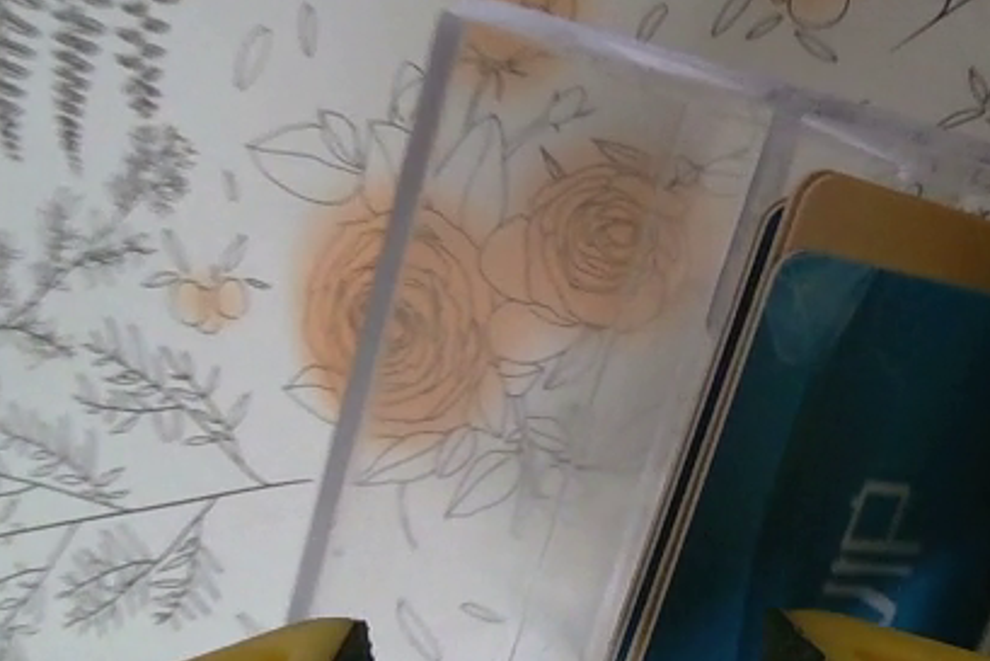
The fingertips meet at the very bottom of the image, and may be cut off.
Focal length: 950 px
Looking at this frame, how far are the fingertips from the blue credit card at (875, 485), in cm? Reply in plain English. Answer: Distance is 3.4cm.
